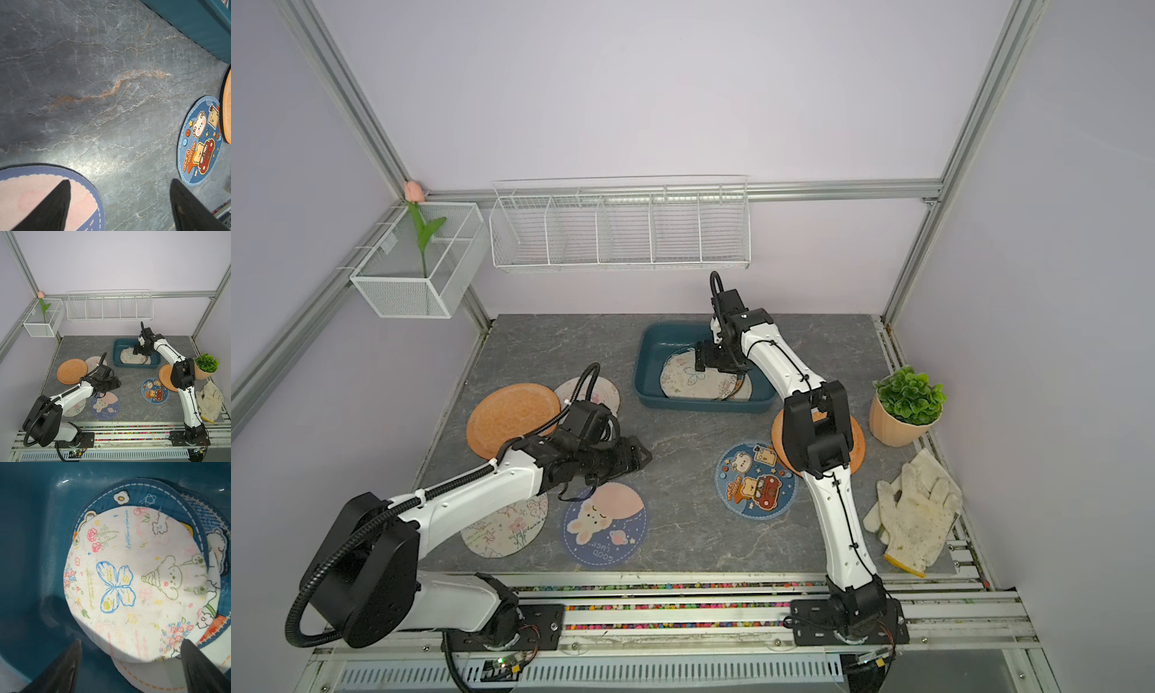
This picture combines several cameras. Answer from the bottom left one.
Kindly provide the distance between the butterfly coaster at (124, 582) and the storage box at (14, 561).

Taking depth into account, the butterfly coaster at (124, 582) and the storage box at (14, 561) are 0.142 m apart.

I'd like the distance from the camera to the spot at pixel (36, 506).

The spot at pixel (36, 506) lies at roughly 0.182 m from the camera.

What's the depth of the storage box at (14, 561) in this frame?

The estimated depth of the storage box at (14, 561) from the camera is 0.180 m.

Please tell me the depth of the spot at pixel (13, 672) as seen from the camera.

The spot at pixel (13, 672) lies at roughly 0.163 m from the camera.

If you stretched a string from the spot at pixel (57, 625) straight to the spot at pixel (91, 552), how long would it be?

In the real scene, the spot at pixel (57, 625) and the spot at pixel (91, 552) are separated by 0.127 m, point to point.

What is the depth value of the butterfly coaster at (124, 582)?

In camera coordinates, the butterfly coaster at (124, 582) has a depth of 0.155 m.

